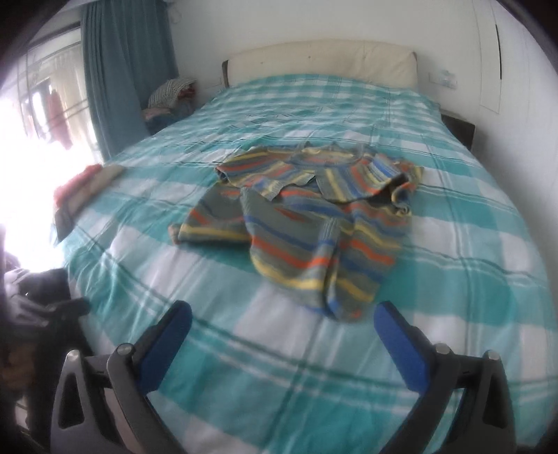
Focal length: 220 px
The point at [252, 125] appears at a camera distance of 29.7 in.
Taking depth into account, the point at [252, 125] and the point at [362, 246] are 28.4 in apart.
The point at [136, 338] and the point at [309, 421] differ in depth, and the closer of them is the point at [309, 421].
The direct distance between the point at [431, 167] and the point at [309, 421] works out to 19.0 in.
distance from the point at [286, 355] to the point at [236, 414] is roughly 2.9 in
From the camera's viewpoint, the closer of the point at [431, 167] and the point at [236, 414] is the point at [236, 414].
